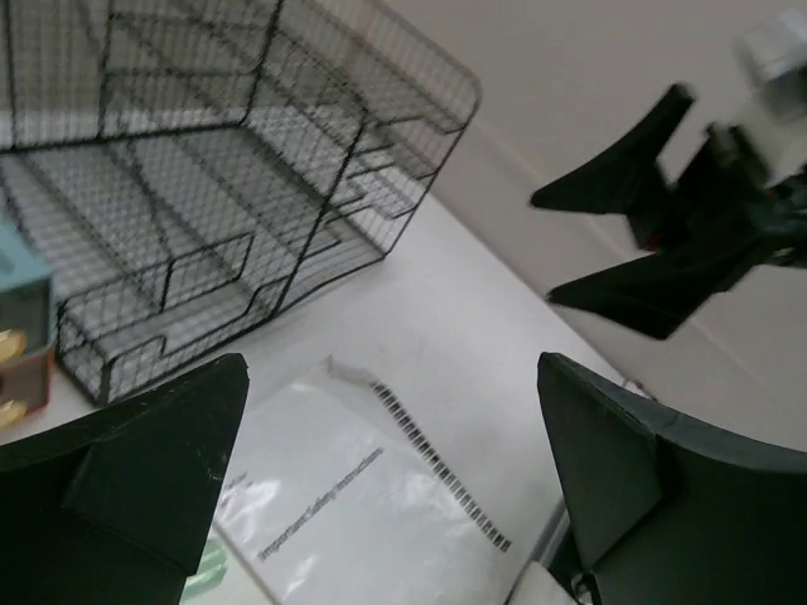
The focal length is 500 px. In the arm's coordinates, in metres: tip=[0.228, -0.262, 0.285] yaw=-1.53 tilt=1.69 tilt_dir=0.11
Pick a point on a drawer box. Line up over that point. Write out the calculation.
Drawer box: at (27, 284)
Going straight down, the gripper lands: below the image
Gap right in the image: about -0.148 m
Gap up in the image: about 0.098 m
Image right, in the arm's axes = (cos(yaw), sin(yaw)) = (cos(-1.53), sin(-1.53)) = (0.041, -0.999)
Image up, in the arm's axes = (-sin(yaw), cos(yaw)) = (0.999, 0.041)
Move = gap right * image right + gap up * image up = -0.148 * (0.041, -0.999) + 0.098 * (0.999, 0.041) = (0.092, 0.152) m
New position = tip + move = (0.228, -0.262) + (0.092, 0.152) = (0.320, -0.110) m
Length of the move = sqrt(0.092^2 + 0.152^2) = 0.178 m
Lined up to begin with (within 0.02 m)? 0.178 >= 0.02, so no
